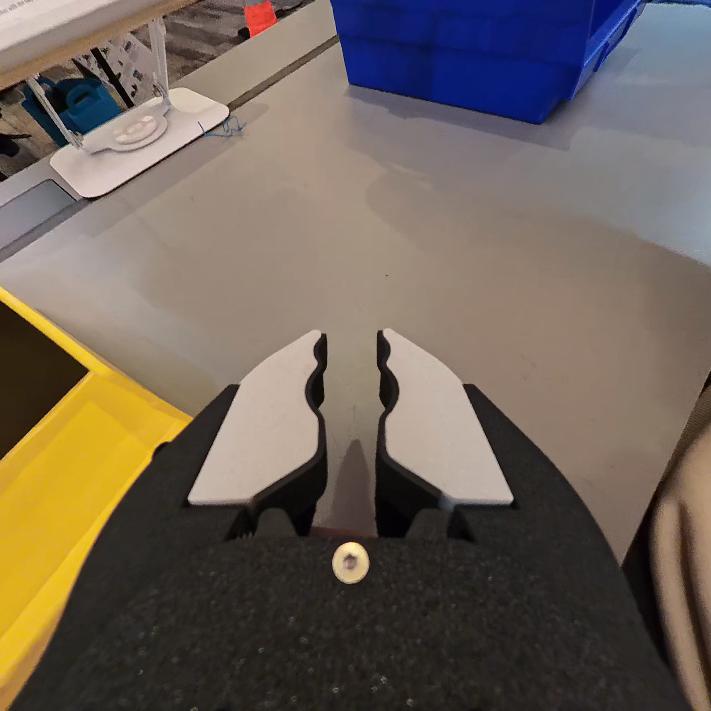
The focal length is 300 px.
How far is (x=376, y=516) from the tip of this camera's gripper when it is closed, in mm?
108

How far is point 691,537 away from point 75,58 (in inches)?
106.11

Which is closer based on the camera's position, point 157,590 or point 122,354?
point 157,590

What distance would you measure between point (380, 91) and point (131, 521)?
1.693 feet

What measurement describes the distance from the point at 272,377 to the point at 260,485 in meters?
0.039

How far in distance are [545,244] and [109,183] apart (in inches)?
19.45

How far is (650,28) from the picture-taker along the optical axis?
375 mm

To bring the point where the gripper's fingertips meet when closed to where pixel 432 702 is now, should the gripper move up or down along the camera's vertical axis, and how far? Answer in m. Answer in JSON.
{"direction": "down", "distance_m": 0.052}

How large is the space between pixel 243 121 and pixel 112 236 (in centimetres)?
23.3

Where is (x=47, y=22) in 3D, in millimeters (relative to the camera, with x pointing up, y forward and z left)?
(281, 252, 260)

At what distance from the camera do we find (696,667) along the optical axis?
0.524 ft

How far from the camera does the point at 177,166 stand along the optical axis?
374 mm

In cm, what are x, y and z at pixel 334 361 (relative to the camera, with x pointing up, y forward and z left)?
(-0.5, 22.2, 1.5)

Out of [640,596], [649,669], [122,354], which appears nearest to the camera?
[649,669]

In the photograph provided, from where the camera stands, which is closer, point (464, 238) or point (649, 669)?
point (649, 669)

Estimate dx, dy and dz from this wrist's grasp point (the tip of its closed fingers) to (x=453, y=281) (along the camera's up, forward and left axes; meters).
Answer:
(0.050, 0.098, -0.080)

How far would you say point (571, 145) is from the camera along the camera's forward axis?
11.66 inches

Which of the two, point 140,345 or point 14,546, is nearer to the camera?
point 14,546

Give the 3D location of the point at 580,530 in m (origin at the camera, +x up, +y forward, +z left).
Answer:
(-0.033, 0.057, -0.043)

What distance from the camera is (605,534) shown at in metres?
0.155

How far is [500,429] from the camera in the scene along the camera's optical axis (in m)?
0.078

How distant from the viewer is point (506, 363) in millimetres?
205

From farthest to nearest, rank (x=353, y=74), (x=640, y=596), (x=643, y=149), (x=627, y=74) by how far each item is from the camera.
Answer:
(x=353, y=74) → (x=627, y=74) → (x=643, y=149) → (x=640, y=596)

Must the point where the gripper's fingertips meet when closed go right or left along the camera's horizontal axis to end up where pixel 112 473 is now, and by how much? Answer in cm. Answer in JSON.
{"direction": "left", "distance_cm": 16.3}

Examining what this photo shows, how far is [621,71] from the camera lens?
1.121 feet

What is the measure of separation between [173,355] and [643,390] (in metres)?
0.333

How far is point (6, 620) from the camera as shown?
17.0 cm
